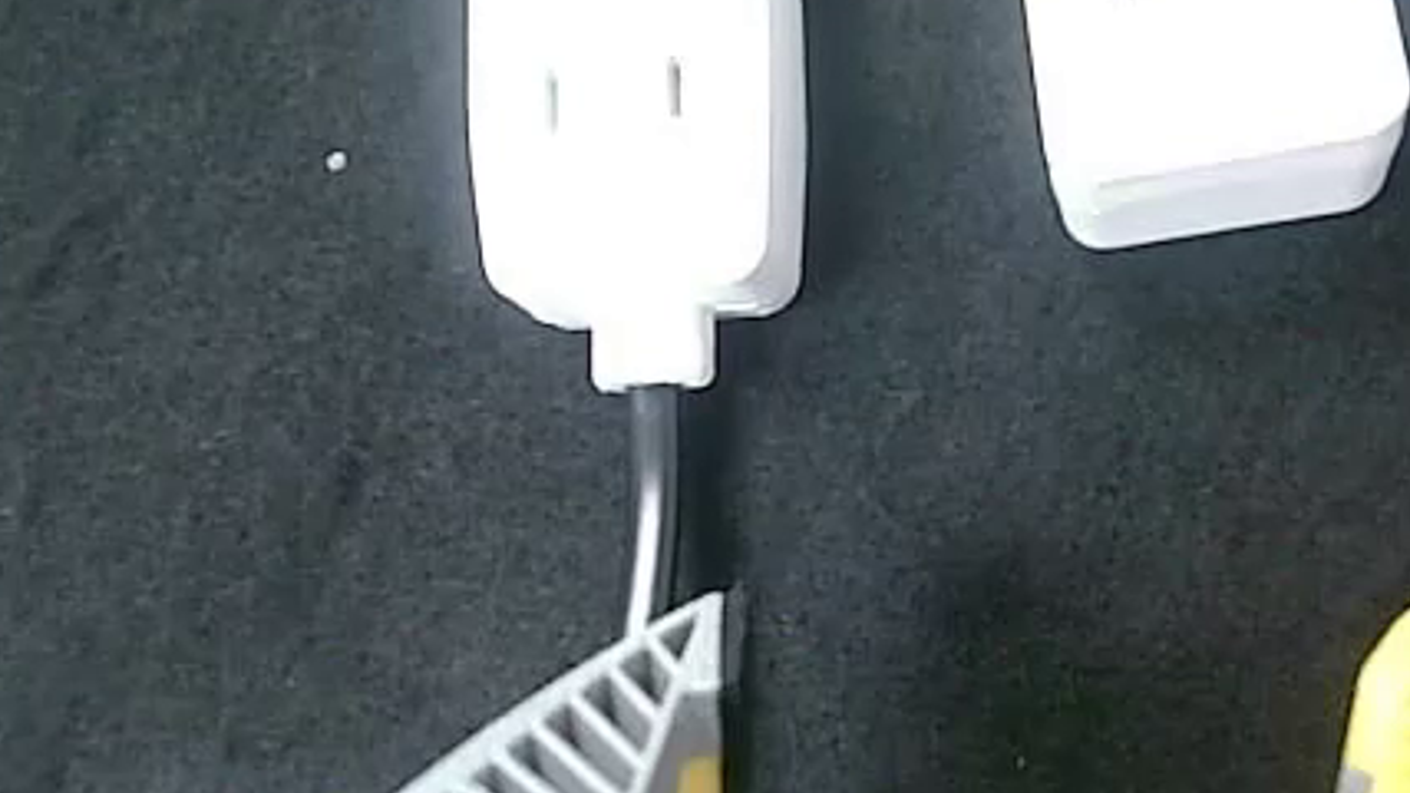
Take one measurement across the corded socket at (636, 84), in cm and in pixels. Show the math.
Physical size ≈ 3.1 cm
Edges: (472, 90), (802, 79)
Size in the image = sqrt((802 - 472)^2 + (90 - 79)^2) = 330 px
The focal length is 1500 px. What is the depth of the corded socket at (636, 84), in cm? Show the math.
Distance from the camera = focal length * physical size / size in the image = 1500 * 3.1 / 330 = 14.1 cm
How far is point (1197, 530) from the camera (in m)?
0.141
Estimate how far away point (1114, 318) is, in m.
0.145
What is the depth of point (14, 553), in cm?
16.4
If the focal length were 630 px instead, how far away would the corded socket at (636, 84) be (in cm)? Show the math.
Distance from the camera = focal length * physical size / size in the image = 630 * 3.1 / 330 = 5.9 cm
